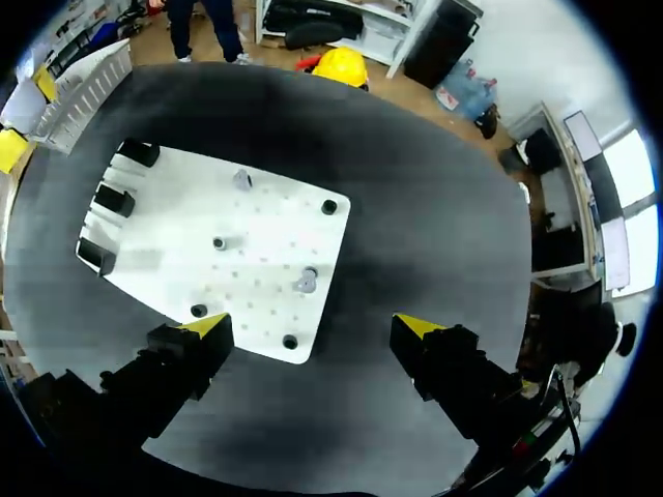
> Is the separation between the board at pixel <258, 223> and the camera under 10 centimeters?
No
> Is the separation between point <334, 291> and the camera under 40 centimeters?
Yes
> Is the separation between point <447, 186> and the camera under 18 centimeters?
No
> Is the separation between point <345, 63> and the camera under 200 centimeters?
Yes
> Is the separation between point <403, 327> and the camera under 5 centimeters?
No
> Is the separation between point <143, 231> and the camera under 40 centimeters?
Yes
